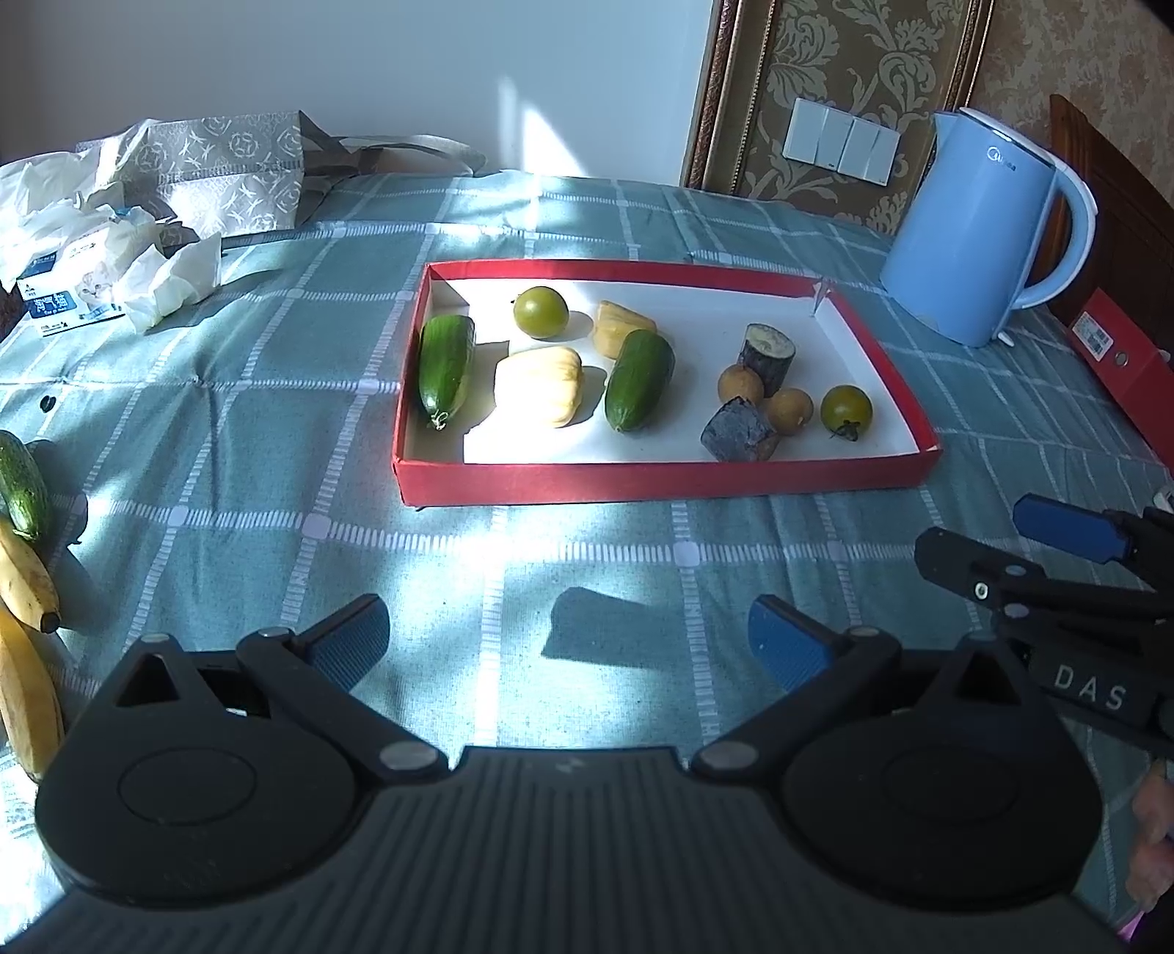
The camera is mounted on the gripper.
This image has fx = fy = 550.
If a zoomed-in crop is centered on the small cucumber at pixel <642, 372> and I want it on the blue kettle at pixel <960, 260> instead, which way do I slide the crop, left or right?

right

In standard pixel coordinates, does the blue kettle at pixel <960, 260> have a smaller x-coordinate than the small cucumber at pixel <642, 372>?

no

